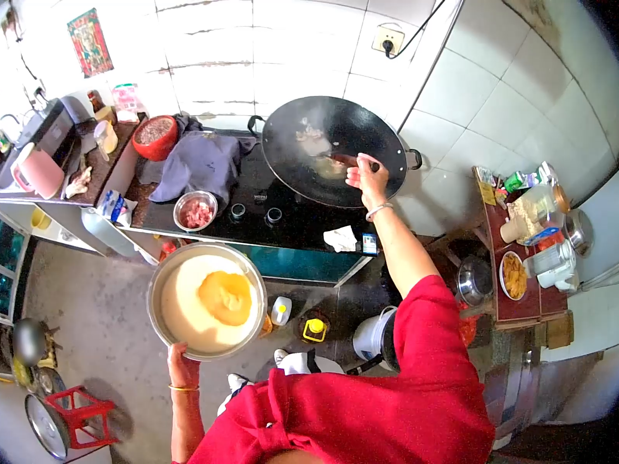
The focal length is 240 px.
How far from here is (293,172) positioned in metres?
0.70

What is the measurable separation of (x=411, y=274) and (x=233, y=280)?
13.67 inches

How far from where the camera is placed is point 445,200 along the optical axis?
1.30 m

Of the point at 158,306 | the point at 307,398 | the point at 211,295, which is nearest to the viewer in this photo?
the point at 307,398

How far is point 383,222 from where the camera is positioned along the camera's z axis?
43.5 cm

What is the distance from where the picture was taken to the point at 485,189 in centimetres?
79.8

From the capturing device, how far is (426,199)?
112.4 cm

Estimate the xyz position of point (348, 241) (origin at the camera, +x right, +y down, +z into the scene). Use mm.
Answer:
(112, 27, 691)

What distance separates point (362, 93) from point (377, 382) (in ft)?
2.88

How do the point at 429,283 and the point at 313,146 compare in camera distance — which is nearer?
the point at 429,283

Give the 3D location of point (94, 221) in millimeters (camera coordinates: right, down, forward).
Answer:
(-1049, -49, 831)

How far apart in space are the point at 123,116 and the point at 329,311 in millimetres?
1407

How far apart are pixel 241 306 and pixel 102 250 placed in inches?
48.99

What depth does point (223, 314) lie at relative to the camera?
42.9cm

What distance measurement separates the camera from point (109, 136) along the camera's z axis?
627mm

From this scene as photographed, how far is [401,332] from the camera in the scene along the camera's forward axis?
31.1 centimetres

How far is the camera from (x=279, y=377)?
12.16 inches

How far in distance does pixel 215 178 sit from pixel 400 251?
553 mm

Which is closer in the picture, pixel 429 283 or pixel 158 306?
pixel 429 283

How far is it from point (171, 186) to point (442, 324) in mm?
767

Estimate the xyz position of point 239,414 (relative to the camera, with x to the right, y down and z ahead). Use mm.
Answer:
(-87, 245, 242)

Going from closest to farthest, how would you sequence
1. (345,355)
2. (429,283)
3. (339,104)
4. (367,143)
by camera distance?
(429,283) < (339,104) < (367,143) < (345,355)
